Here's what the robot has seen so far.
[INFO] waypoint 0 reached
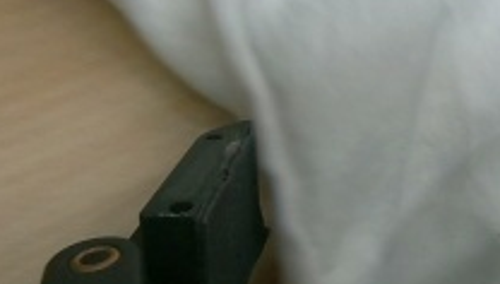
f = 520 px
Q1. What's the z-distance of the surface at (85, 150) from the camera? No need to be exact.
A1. 5 in

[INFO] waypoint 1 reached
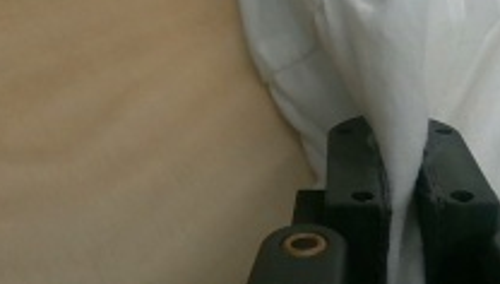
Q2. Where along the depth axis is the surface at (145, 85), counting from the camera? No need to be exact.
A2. 5 in

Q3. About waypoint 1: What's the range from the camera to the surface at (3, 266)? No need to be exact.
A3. 5 in

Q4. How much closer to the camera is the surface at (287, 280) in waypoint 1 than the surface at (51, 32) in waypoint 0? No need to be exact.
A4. 3 in

